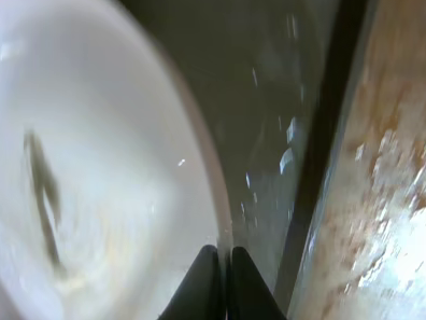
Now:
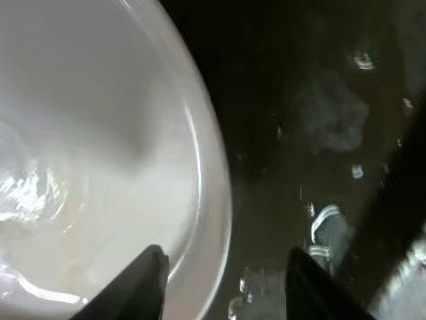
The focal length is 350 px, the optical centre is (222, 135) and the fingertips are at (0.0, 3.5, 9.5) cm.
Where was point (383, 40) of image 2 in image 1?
[300, 17]
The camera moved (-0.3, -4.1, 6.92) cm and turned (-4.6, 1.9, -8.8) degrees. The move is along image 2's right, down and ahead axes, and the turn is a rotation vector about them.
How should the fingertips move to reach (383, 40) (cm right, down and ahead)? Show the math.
Same point in image 1: (300, 17)
Lens distortion: small
Without the rotation = (300, 17) rotated by (4.6, -1.9, 8.8) degrees = (310, -1)
Shift in x = 310 − 383 = -73 px
Pixels from centre = 310 − 222 = 88 px
Depth = (focal length × move right − pixels from centre × move ahead) / shift = (350 × (-0.3) − 88 × 6.92) / (-73) = (-105 − 608.96) / (-73) = -713.96 / (-73) = 9.8 cm
Right of the camera = (x − centre x) × depth / focal length = (383 − 222) × 9.8 / 350 = 4.5 cm
Down from the camera = (y − centre y) × depth / focal length = (40 − 135) × 9.8 / 350 = -2.7 cm
Offset = (right, down, depth) − fingertips = (4.5, -2.7, 9.8) − (0.0, 3.5, 9.5) = (4.5, -6.2, 0.3) cm
Is that point where the fingertips would close? no
